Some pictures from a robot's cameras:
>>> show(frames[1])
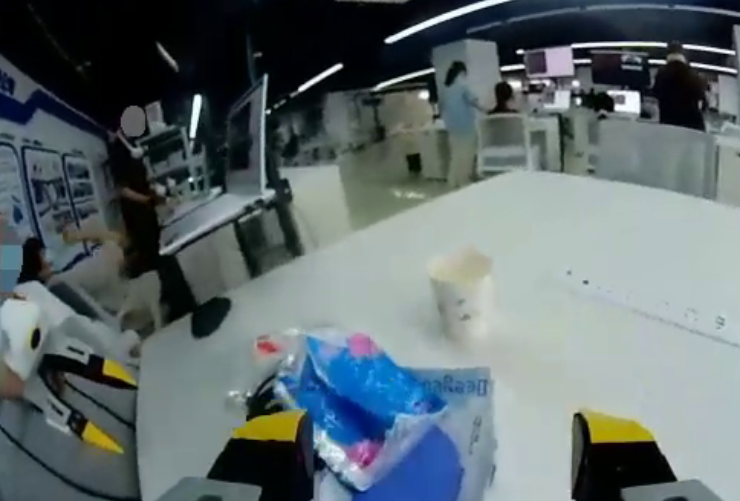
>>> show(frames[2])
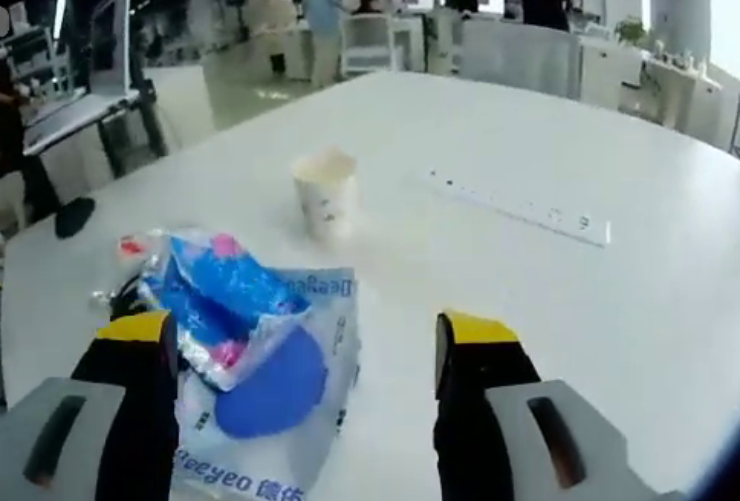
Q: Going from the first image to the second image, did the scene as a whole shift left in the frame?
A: yes
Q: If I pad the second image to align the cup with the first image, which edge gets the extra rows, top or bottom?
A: top
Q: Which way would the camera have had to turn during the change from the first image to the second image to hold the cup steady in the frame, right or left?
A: left
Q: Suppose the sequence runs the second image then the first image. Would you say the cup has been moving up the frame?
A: no
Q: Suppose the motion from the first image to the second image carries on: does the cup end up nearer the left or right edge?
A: left
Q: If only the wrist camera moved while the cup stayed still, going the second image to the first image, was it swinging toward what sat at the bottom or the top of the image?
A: the top
